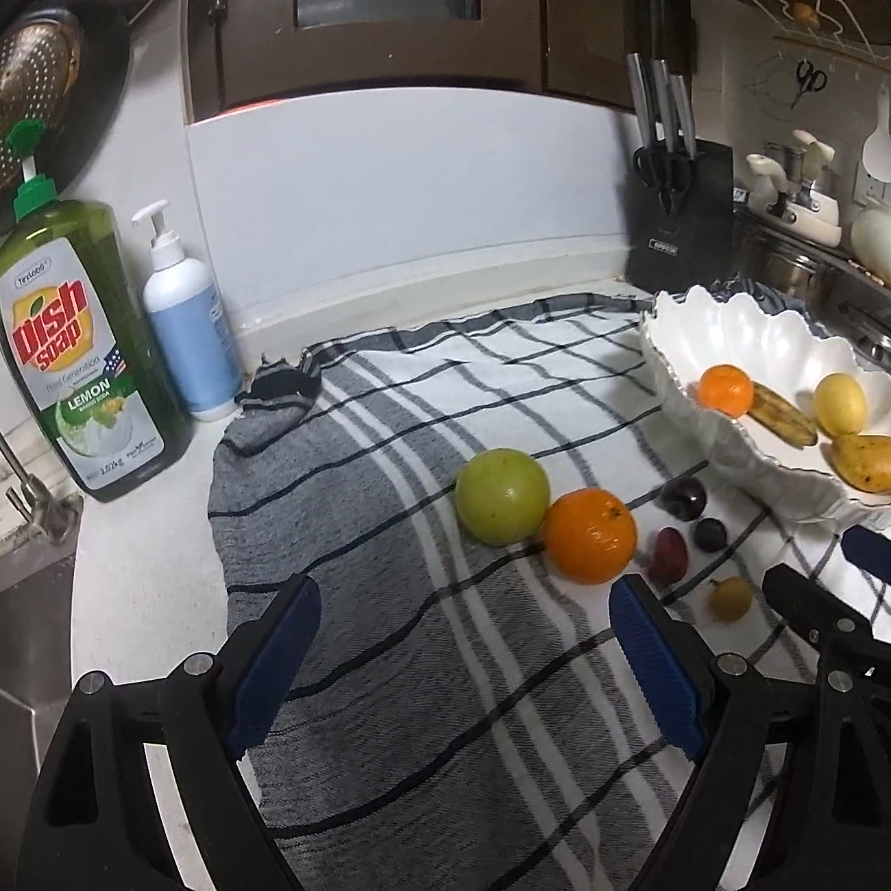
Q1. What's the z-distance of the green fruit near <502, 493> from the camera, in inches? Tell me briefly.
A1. The green fruit near <502, 493> sits 7.8 inches from the camera.

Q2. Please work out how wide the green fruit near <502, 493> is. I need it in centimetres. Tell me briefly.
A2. Edge to edge, the green fruit near <502, 493> spans 4.7 centimetres.

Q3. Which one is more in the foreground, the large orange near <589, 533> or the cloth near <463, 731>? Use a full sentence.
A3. Of the large orange near <589, 533> and the cloth near <463, 731>, the camera is closer to the cloth.

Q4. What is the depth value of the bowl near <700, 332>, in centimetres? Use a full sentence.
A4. In camera coordinates, the bowl near <700, 332> has a depth of 33.0 centimetres.

